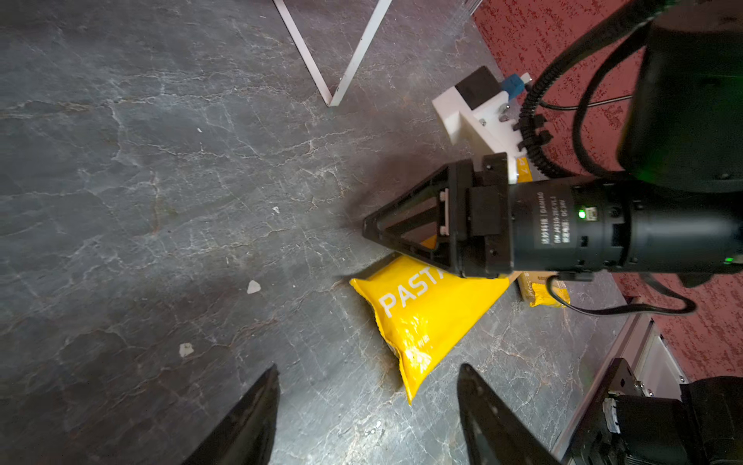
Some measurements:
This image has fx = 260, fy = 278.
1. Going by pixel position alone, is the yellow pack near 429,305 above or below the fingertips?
above
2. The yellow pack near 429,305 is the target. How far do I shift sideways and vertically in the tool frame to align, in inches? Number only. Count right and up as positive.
[1.9, -2.0]
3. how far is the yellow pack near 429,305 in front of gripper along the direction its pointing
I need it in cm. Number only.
9.5
